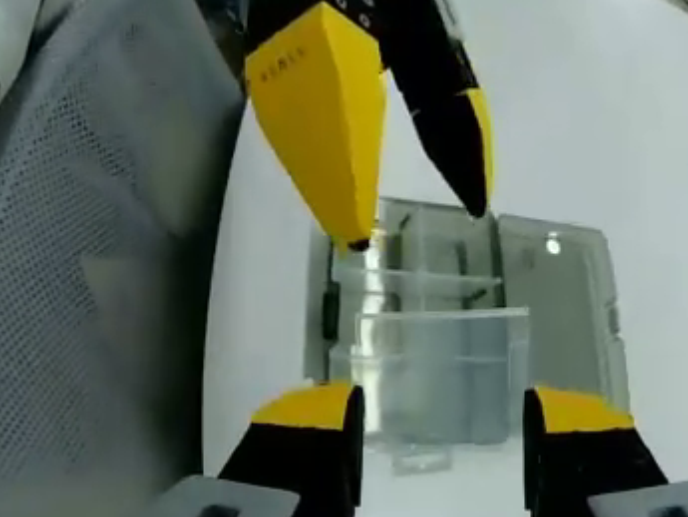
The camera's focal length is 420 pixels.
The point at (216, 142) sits 32.9cm from the camera.
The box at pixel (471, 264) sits 31.3cm from the camera.
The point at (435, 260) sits 32.0cm from the camera.
